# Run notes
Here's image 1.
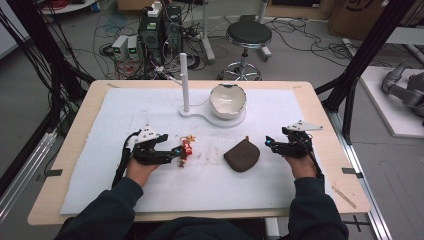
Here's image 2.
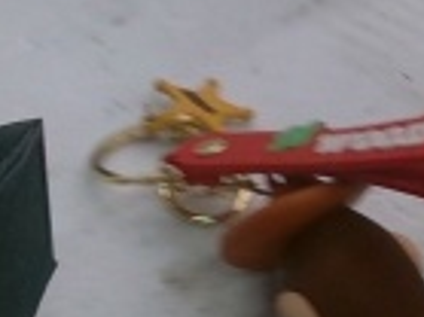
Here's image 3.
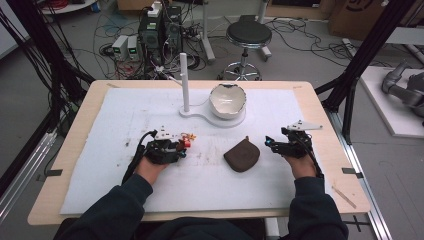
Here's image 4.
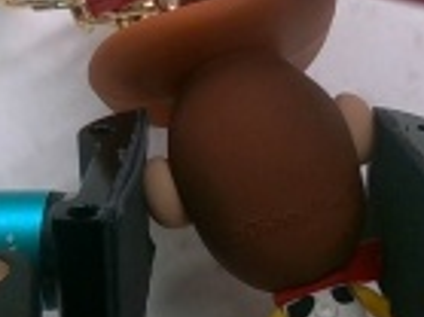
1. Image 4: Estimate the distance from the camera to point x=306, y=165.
Approximately 8.7 cm.
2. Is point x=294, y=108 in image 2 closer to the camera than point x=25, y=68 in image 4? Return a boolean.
False
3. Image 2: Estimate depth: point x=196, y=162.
Approximately 15.8 cm.
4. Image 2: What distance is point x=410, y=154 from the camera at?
Approximately 13.4 cm.
